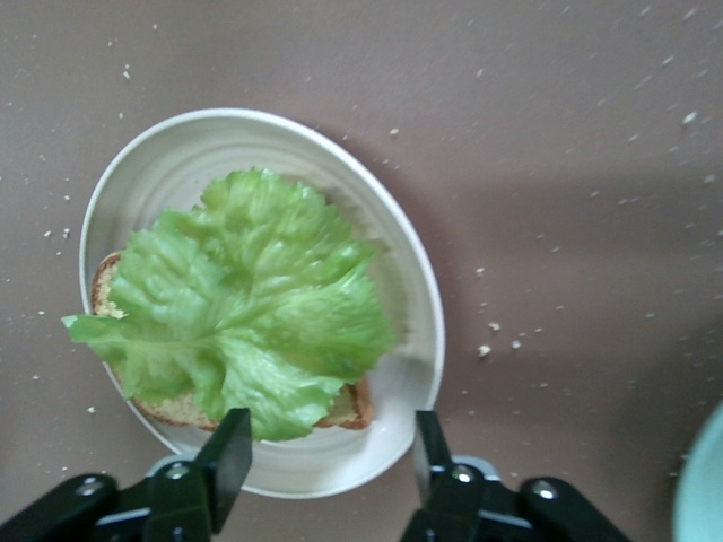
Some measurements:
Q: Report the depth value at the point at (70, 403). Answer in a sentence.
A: Relative to the camera, the point at (70, 403) sits at a depth of 312 millimeters.
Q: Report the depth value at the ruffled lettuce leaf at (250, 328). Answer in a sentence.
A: Relative to the camera, the ruffled lettuce leaf at (250, 328) sits at a depth of 193 millimeters.
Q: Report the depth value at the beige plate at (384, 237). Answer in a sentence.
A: Relative to the camera, the beige plate at (384, 237) sits at a depth of 194 millimeters.
